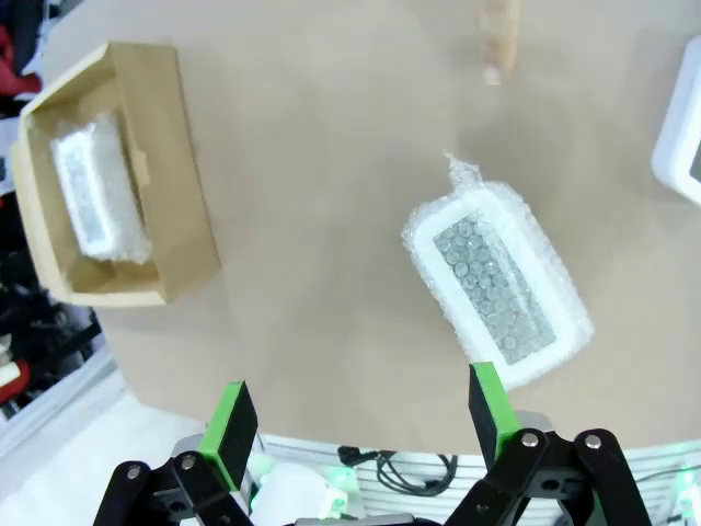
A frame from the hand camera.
| depth at the surface at x=275, y=43 | 11.9 in |
| range to the surface at x=639, y=387 | 12.2 in |
| the surface at x=211, y=55 depth | 12.7 in |
| the surface at x=329, y=201 z distance from camera | 13.5 in |
| nearest pick (the surface at x=70, y=263, the surface at x=380, y=135) | the surface at x=380, y=135 |
